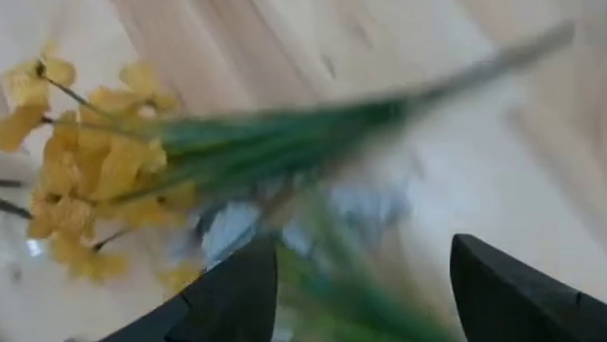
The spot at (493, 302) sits 8.2cm from the camera.
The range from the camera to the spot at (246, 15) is 28.3cm.
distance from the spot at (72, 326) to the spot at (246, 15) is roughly 20.8cm
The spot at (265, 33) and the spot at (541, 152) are 17.2cm apart.
